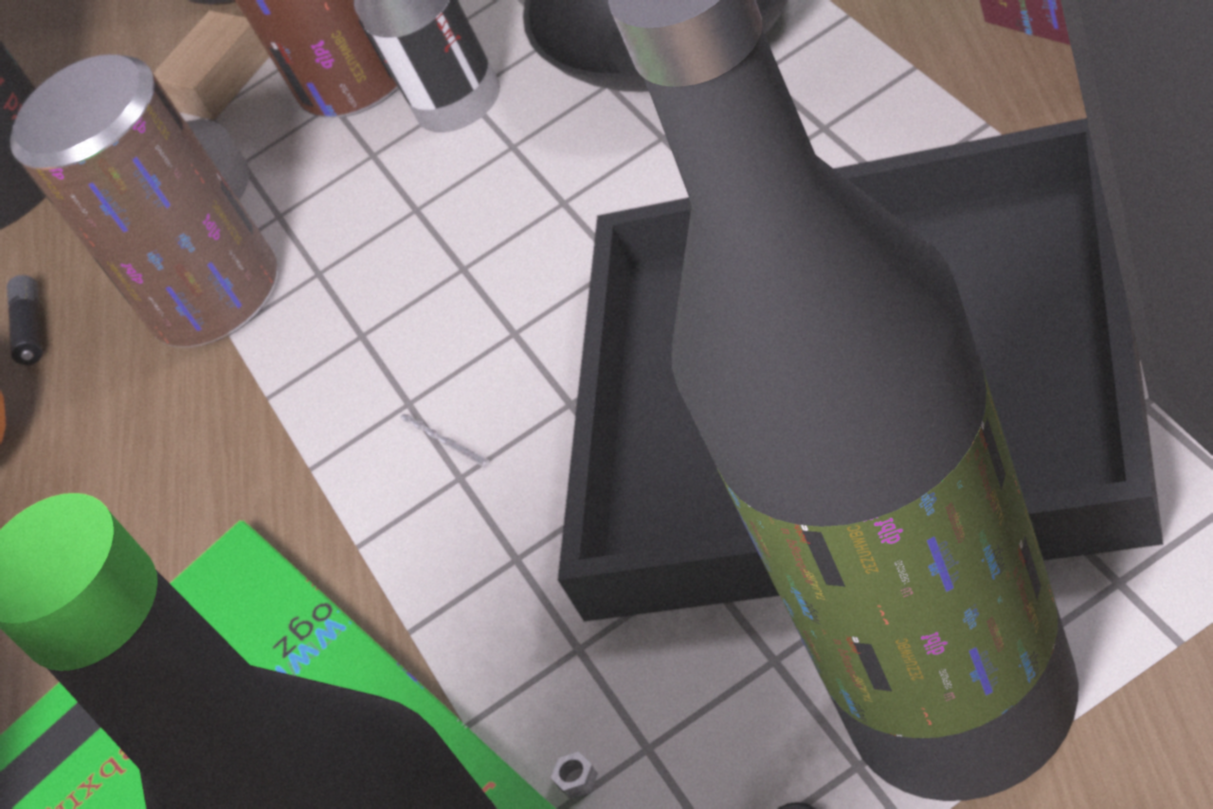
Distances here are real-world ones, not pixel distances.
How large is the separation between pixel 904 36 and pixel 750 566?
289 mm

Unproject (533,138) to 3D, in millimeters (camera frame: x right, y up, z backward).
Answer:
(-33, 120, -896)

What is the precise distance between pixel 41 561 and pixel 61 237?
0.63m

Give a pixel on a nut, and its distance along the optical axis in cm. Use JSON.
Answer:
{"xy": [568, 767], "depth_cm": 67.1}

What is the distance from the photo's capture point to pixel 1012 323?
0.73 m

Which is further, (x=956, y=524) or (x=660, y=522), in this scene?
(x=660, y=522)

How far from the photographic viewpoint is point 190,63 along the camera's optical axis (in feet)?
3.25

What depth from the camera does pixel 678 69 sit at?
426 millimetres

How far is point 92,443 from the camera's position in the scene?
86.7 cm

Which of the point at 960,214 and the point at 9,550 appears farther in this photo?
the point at 960,214

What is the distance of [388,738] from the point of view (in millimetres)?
446

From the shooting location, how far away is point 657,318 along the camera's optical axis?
0.79m

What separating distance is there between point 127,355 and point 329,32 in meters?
0.17

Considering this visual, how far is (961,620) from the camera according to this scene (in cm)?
54.8

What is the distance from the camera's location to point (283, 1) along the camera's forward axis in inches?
35.35

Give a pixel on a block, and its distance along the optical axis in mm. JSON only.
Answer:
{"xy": [211, 64], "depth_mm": 982}

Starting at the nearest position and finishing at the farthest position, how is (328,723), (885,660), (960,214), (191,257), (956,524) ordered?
(328,723) → (956,524) → (885,660) → (960,214) → (191,257)

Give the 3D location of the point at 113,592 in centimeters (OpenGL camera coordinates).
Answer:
(-9.4, -3.6, -37.5)

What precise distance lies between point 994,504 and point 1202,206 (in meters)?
0.11
